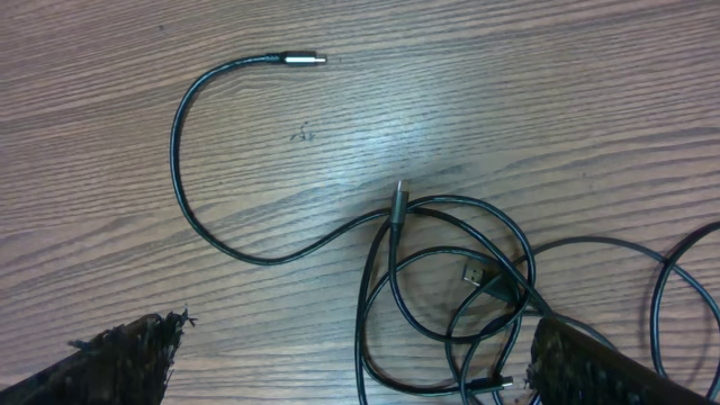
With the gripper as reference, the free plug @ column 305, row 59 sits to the left.
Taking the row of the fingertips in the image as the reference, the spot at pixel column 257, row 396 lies below it.
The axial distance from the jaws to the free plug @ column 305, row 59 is 21.1 centimetres.
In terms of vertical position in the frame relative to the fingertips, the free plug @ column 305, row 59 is further up.
